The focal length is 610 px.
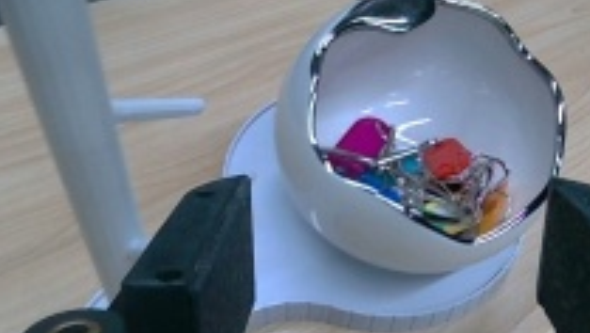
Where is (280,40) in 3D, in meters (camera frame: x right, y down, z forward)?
(-0.009, -0.088, 0.437)

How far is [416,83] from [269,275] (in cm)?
12.9

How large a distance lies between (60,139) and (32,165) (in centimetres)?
19.1

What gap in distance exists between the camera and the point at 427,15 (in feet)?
0.883

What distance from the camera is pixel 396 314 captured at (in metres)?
0.285

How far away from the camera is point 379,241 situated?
251 millimetres

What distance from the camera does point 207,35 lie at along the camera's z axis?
17.18 inches

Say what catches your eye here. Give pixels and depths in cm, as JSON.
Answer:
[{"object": "egg-shaped bowl", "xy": [447, 86], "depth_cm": 32.7}]

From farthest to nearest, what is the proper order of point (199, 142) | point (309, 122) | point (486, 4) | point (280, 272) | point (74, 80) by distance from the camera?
point (486, 4) > point (199, 142) > point (280, 272) > point (309, 122) > point (74, 80)

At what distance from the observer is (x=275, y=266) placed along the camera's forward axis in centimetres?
29.9

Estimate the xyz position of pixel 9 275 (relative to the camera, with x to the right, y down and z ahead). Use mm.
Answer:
(-137, 53, 304)

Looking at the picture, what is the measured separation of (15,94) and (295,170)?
0.214 m

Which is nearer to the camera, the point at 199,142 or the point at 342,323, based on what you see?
the point at 342,323

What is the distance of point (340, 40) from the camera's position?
0.271 metres

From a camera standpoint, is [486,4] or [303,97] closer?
[303,97]

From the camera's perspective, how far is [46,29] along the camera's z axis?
15.1 cm

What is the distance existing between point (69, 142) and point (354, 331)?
6.78 inches

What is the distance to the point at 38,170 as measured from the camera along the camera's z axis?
347 mm
